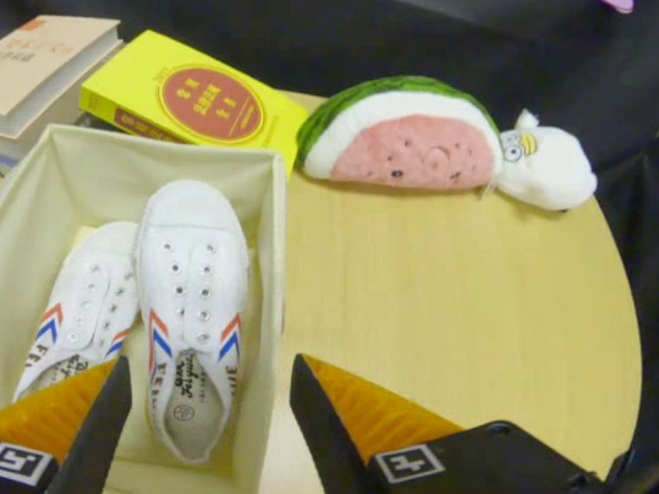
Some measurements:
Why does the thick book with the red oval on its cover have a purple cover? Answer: It doesn't; the cover is yellow
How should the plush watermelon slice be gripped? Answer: Squeeze gently around its soft middle
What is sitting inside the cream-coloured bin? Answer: A pair of sneakers
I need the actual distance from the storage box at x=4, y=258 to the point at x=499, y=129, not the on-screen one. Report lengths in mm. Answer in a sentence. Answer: The distance separating the storage box at x=4, y=258 and the point at x=499, y=129 is roughly 857mm.
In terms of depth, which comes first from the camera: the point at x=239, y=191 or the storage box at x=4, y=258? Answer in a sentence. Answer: The nearer to the camera, of the point at x=239, y=191 and the storage box at x=4, y=258, is the storage box at x=4, y=258.
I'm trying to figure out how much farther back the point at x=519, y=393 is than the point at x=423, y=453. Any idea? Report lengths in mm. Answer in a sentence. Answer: In this image, the point at x=519, y=393 is behind the point at x=423, y=453 by roughly 289mm.
